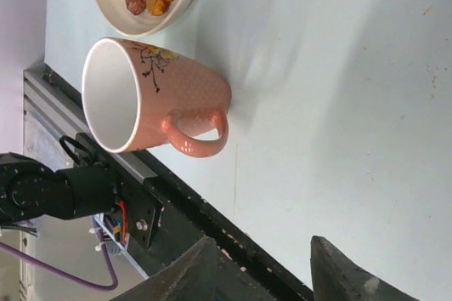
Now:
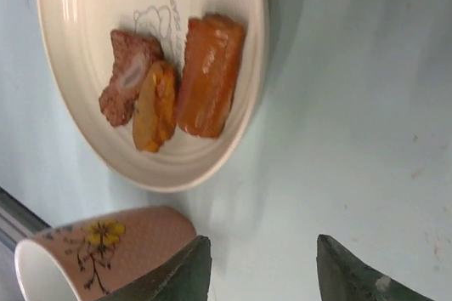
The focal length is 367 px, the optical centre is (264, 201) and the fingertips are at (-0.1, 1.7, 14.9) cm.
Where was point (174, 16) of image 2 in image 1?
out of view
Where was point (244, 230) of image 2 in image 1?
[274, 84]
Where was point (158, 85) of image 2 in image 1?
out of view
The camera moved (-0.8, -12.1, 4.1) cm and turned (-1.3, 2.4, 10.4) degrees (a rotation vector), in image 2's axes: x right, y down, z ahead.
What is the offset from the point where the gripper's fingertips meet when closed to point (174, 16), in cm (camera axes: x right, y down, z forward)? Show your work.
Match in image 1: out of view, so can't triangulate
Depth ≈ 22.5 cm
Right of the camera = (x - centre x) · depth / focal length = (174 - 264) · 22.5 / 367 = -5.5 cm
Down from the camera = (y - centre y) · depth / focal length = (16 - 201) · 22.5 / 367 = -11.3 cm
From the fingertips = (right, down, depth) - fingertips = (-5.5, -11.3, 22.5) - (-0.1, 1.7, 14.9) = (-5.4, -13.0, 7.6) cm
If I closed now, would that point be between the fingertips? no
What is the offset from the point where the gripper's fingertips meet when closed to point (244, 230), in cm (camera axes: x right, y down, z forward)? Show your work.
Match in image 1: (274, 84)
Lens distortion: small
Without the rotation = (274, 84) rotated by (1.3, -2.4, -10.4) degrees = (237, 76)
Shift in y = 76 - 230 = -154 px
Pixels from centre = 76 - 201 = -125 px
Depth = (focal length · move down - pixels from centre · move ahead) / shift = (367 · (-12.1) - (-125) · 4.1) / (-154) = (-4440.7 - (-512.5)) / (-154) = -3928.2 / (-154) = 25.5 cm
Right of the camera = (x - centre x) · depth / focal length = (244 - 264) · 25.5 / 367 = -1.4 cm
Down from the camera = (y - centre y) · depth / focal length = (230 - 201) · 25.5 / 367 = 2.0 cm
From the fingertips = (right, down, depth) - fingertips = (-1.4, 2.0, 25.5) - (-0.1, 1.7, 14.9) = (-1.3, 0.3, 10.6) cm
If I closed now, would that point be between the fingertips? no
